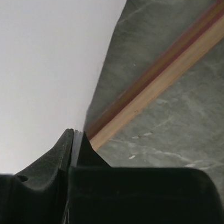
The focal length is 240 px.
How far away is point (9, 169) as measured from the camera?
0.30 metres

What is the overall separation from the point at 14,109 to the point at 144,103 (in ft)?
0.45

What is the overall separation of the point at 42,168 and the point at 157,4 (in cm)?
17.5

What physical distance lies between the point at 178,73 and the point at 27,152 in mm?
194

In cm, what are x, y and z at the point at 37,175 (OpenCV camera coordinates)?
(-2.5, 2.1, 7.6)

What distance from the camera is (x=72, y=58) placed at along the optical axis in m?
0.22

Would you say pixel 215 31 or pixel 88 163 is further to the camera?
pixel 215 31

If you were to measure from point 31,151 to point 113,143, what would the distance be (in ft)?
0.33

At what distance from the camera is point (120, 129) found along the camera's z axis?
0.25 metres

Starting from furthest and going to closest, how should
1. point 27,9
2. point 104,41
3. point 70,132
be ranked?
point 104,41, point 27,9, point 70,132

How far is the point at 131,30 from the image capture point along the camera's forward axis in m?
0.21

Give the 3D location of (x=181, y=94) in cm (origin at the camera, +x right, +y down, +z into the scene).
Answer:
(7.1, -1.9, 25.5)

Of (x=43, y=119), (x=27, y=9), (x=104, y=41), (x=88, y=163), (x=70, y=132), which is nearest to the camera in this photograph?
(x=88, y=163)

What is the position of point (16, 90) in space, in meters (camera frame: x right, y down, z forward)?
(-0.098, -0.022, 0.234)

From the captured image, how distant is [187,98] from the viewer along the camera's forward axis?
258 millimetres

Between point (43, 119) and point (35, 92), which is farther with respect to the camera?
point (43, 119)

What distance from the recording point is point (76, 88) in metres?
0.24

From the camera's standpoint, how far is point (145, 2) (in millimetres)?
201

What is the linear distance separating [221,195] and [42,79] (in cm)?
29.4

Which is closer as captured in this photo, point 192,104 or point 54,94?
point 54,94

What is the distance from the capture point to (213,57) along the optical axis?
235 mm

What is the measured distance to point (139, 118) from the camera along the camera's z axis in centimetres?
26.9
